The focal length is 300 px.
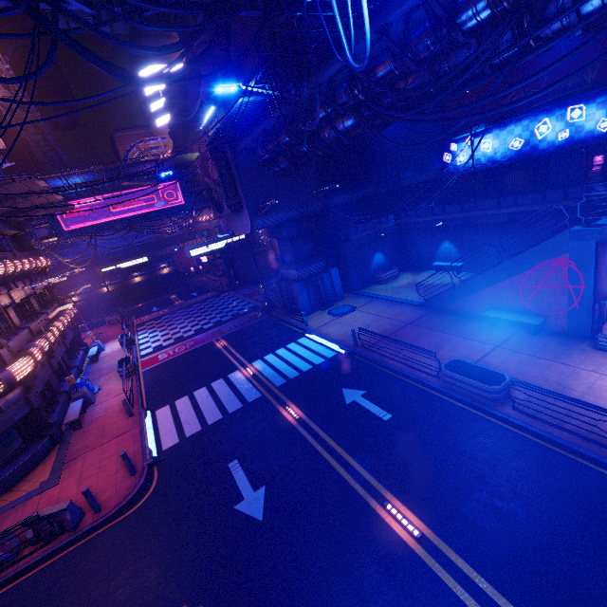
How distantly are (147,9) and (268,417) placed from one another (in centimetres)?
1413

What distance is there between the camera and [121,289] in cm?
5481

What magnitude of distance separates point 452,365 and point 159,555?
11.8 meters

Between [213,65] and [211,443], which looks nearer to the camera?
[211,443]

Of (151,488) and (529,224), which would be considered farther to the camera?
(529,224)

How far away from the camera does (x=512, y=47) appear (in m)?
7.64

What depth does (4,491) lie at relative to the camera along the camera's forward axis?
1290cm

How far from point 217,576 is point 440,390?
951cm

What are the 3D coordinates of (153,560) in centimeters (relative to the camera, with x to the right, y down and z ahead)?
(-435, 743, 879)

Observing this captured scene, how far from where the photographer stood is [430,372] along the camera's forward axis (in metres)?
13.3

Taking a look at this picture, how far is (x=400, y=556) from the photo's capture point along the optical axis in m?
7.32

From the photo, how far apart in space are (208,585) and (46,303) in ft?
84.1

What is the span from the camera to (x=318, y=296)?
78.2 feet

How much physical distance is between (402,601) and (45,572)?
10.6m

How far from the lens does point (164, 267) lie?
59.9 m

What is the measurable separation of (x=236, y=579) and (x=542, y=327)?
50.6 feet

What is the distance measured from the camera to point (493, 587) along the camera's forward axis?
6.38m

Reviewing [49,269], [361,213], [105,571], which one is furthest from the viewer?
[49,269]

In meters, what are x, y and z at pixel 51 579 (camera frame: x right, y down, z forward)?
(-7.47, 8.21, 9.01)

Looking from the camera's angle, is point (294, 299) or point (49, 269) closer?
point (294, 299)

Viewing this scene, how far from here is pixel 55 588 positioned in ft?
28.7

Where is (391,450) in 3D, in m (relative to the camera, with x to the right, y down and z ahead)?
(2.95, 4.96, 10.21)

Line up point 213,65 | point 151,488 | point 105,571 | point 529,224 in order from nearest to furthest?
1. point 105,571
2. point 151,488
3. point 529,224
4. point 213,65
